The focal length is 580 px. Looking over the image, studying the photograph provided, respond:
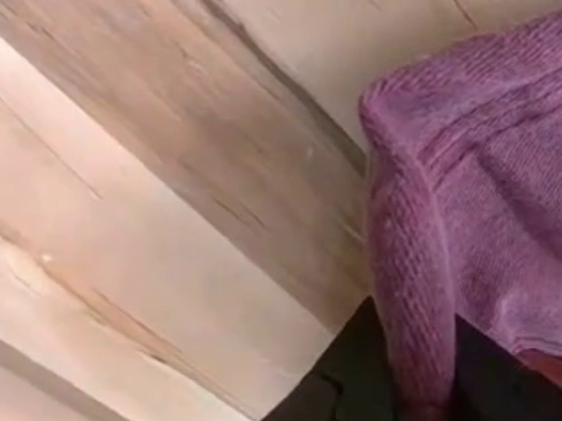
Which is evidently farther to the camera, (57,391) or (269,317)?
(57,391)

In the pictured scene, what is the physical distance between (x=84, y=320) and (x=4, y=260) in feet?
0.09

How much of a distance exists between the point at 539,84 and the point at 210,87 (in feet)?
0.21

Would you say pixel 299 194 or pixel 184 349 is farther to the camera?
pixel 184 349

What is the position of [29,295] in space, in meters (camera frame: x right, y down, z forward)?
(-0.070, 0.024, 0.170)

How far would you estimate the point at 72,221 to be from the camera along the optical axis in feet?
0.49

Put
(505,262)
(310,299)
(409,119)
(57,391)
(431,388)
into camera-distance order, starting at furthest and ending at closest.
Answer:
(57,391), (310,299), (505,262), (409,119), (431,388)

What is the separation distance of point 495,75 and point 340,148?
0.04m

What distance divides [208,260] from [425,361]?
0.08 m

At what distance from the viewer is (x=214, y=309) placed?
16.2 centimetres

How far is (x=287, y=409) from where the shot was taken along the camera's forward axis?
2.52 inches

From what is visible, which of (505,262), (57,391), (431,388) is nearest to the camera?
(431,388)

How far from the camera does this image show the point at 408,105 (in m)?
0.10

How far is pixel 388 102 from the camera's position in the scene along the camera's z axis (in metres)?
0.10

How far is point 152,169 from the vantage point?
138mm

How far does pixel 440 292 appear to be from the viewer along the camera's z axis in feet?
0.29

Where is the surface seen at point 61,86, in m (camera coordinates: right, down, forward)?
(-0.046, -0.026, 0.128)

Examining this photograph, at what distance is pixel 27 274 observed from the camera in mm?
165

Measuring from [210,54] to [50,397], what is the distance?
0.14 m

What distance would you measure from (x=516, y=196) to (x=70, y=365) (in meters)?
0.14

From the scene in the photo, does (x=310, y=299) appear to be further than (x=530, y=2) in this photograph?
Yes

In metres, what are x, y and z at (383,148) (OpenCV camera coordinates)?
(0.018, -0.011, 0.097)

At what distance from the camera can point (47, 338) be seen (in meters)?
0.18
